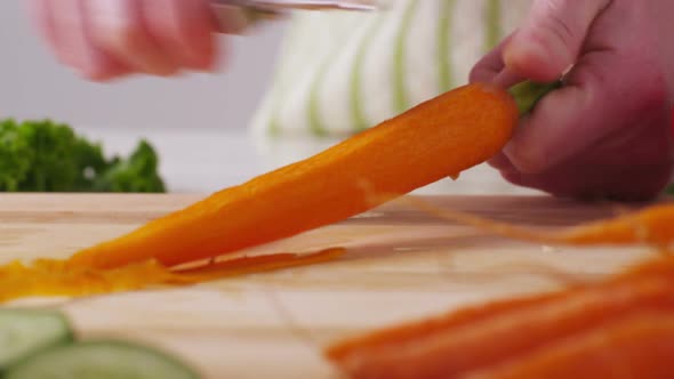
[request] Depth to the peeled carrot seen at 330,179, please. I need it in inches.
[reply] It's 19.2 in away.
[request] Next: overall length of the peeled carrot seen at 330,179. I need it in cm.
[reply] 18.5 cm, roughly.
